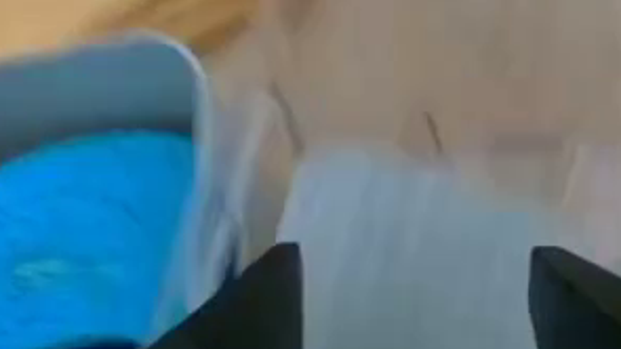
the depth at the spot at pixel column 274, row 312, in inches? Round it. It's roughly 3 in from the lens.
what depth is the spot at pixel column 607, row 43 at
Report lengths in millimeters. Estimated at 222 mm.
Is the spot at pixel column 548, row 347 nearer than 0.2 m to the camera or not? Yep
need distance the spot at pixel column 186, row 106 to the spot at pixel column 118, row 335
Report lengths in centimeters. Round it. It comes to 6 cm.
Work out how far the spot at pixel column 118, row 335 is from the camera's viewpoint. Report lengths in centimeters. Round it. Roughly 17 cm from the viewpoint.
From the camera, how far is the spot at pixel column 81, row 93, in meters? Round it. The camera is 0.19 m from the spot at pixel column 81, row 93.
